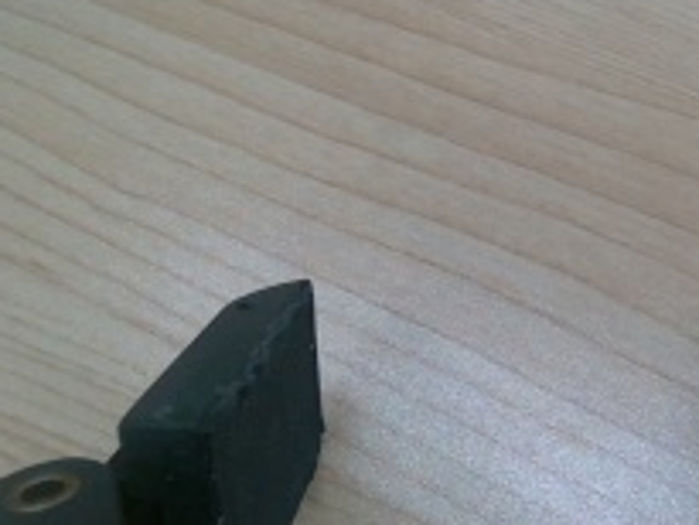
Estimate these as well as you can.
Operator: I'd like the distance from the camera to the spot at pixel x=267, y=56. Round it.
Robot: The spot at pixel x=267, y=56 sits about 15 cm away.
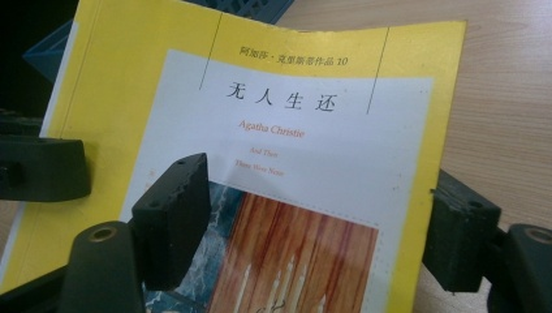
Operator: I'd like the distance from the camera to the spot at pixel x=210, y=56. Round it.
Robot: The spot at pixel x=210, y=56 sits about 10 cm away.
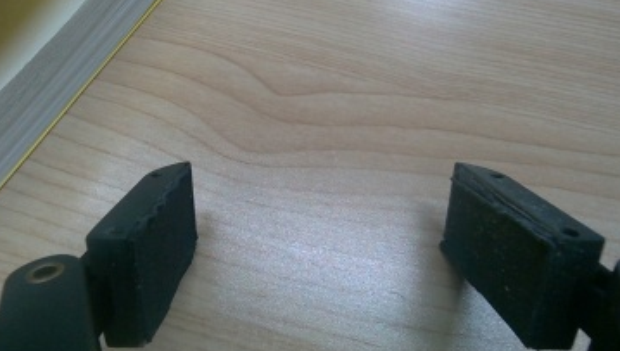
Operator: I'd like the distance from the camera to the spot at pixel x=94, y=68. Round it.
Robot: The spot at pixel x=94, y=68 sits about 13 cm away.
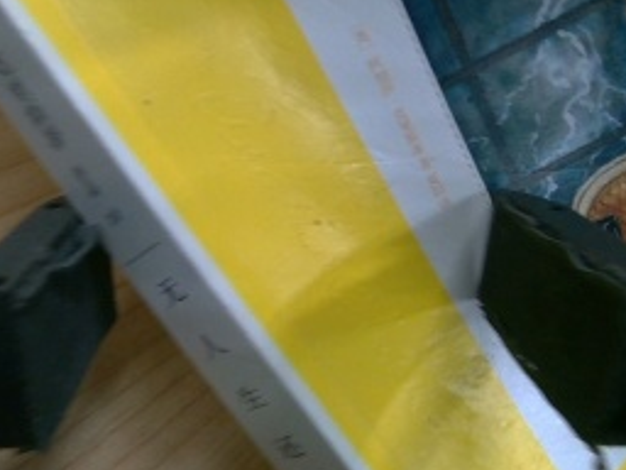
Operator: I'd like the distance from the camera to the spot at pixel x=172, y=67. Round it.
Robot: The spot at pixel x=172, y=67 sits about 8 cm away.
